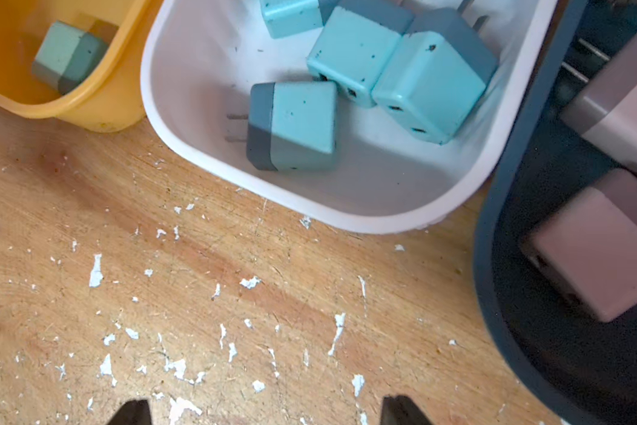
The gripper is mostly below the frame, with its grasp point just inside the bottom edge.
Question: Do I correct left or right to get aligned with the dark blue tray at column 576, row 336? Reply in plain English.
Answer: My answer: right.

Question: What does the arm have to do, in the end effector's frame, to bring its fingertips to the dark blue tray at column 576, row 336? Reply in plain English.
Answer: Shift 136 millimetres to the right, 47 millimetres down and 71 millimetres forward.

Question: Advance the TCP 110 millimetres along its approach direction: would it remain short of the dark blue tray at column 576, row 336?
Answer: no

